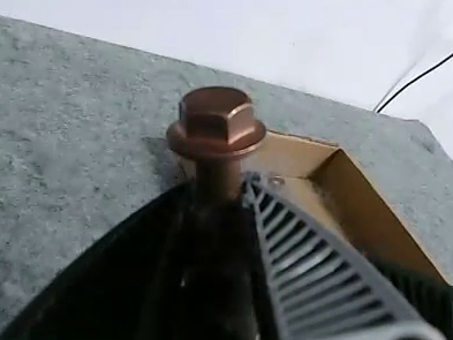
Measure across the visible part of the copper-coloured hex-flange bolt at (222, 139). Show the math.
Real size ≈ 1.9 cm
Opposite edges: (188, 157), (259, 121)
Size in the image = √((259 - 188)² + (157 - 121)²) = 80 px
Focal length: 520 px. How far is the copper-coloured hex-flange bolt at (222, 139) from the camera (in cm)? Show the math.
Distance = focal length · real size / size in the image = 520 · 1.9 / 80 = 12.3 cm
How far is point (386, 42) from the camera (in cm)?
65.3
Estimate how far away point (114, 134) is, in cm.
37.7
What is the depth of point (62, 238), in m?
0.28
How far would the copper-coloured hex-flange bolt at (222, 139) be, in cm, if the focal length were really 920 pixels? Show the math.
Distance = focal length · real size / size in the image = 920 · 1.9 / 80 = 21.9 cm
